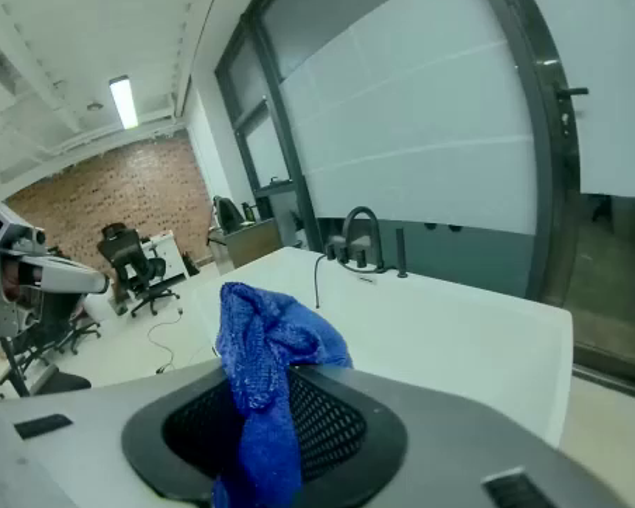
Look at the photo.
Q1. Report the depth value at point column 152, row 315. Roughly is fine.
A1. Roughly 1.8m.

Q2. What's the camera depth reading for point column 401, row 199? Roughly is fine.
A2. Roughly 1.1m.

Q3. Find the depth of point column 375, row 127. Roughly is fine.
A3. Roughly 1.0m.

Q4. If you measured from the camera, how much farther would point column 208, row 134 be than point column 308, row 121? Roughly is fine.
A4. Roughly 0.6m.

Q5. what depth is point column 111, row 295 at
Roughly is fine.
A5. Roughly 1.8m.

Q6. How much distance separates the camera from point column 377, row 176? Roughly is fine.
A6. Roughly 1.1m.

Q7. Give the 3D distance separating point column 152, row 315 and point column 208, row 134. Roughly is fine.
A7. Roughly 2.1m.

